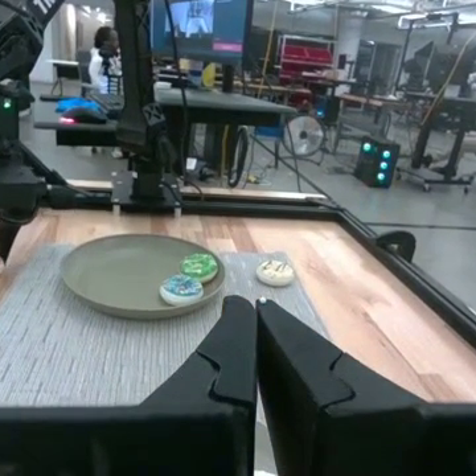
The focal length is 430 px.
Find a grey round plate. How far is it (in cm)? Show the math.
Location: (115, 269)
Opposite edges: (62, 277), (224, 277)
Size in pixels = 224 − 62 = 162 px
Physical size ≈ 19.3 cm
Distance = focal length × physical size / size in pixels = 430 × 19.3 / 162 = 51.2 cm
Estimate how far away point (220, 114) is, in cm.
130.2
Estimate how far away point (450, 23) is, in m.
4.098
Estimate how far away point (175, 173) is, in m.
0.786
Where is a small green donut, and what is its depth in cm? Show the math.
Location: (198, 266)
Opposite edges: (181, 268), (217, 268)
Size in pixels = 217 − 181 = 36 px
Physical size ≈ 4.5 cm
Distance = focal length × physical size / size in pixels = 430 × 4.5 / 36 = 53.8 cm
